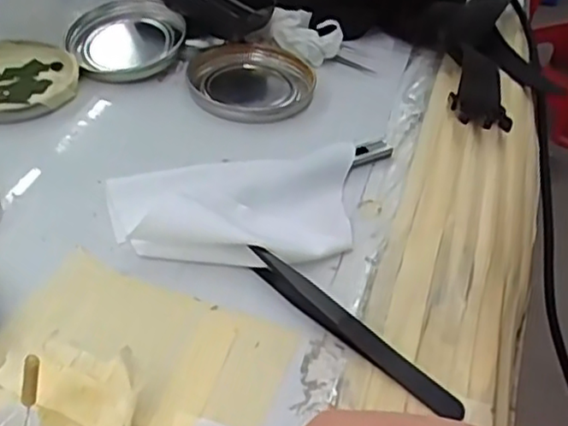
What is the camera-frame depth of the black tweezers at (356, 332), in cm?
26.9
